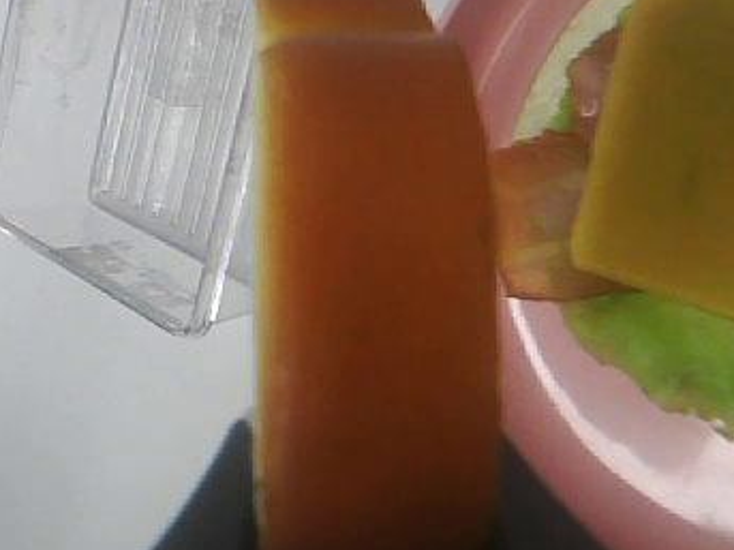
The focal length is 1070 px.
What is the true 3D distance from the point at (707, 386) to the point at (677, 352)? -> about 0.011m
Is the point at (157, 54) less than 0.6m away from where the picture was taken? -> yes
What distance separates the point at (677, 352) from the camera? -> about 0.274m
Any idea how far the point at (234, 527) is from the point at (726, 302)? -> about 0.193m
